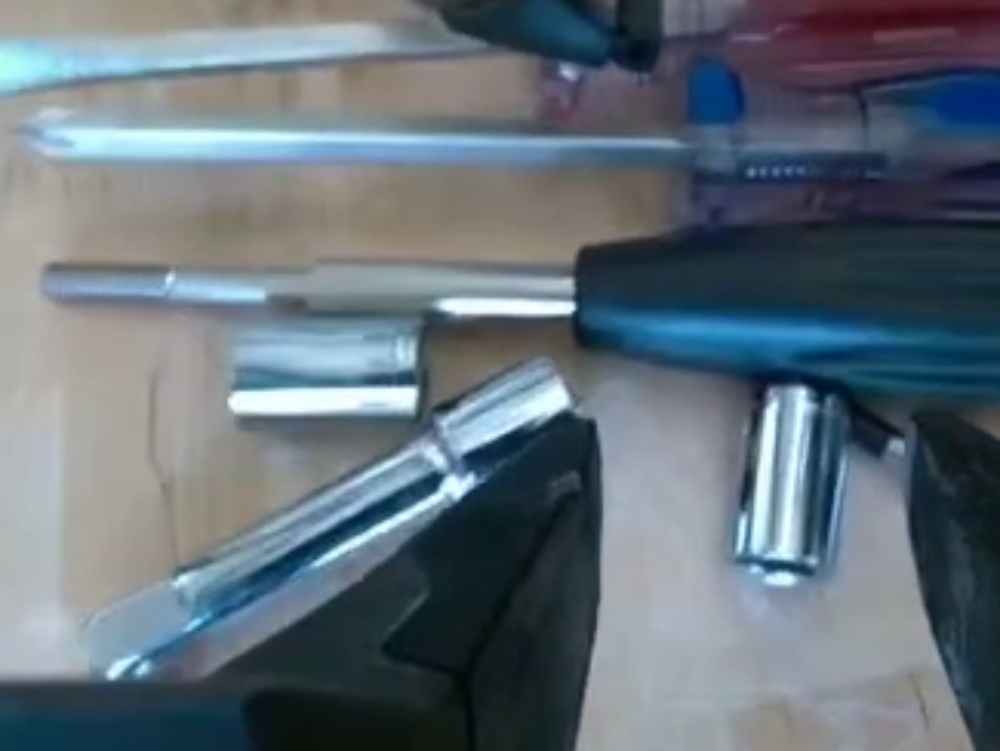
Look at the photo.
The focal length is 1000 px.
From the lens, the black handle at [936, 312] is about 147 mm away.
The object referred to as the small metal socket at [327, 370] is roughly 27 mm long.
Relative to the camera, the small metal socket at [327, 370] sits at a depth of 143 mm.
